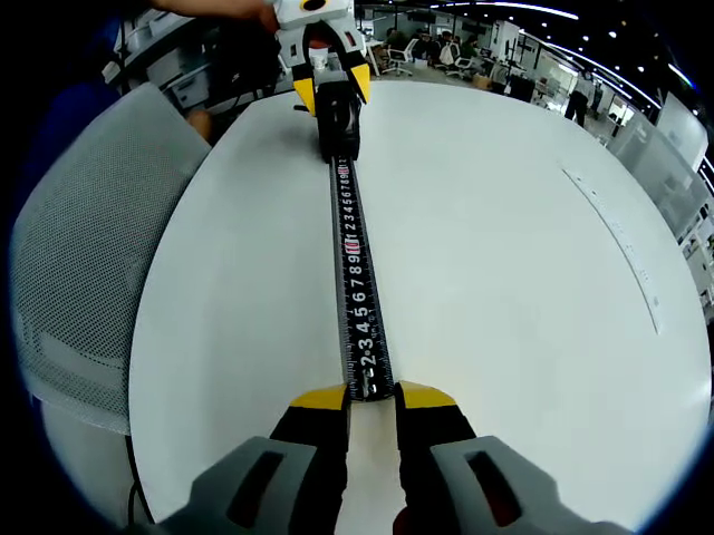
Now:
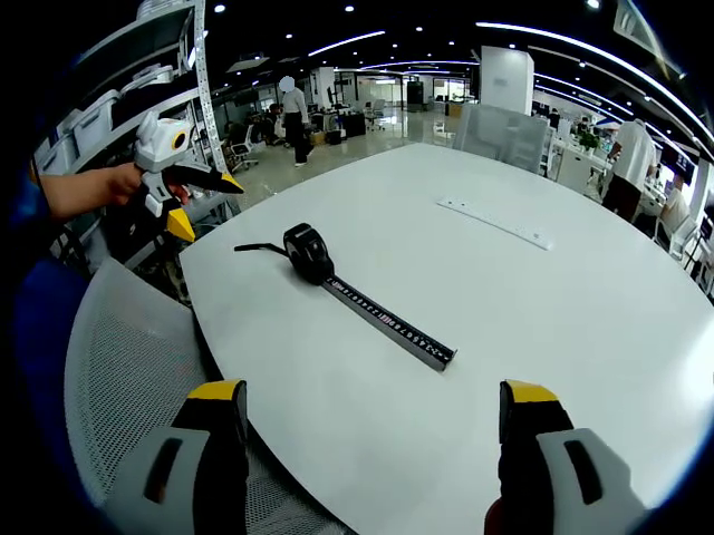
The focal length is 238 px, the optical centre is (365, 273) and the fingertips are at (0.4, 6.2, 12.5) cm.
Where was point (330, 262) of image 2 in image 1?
[357, 139]
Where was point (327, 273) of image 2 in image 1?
[344, 152]
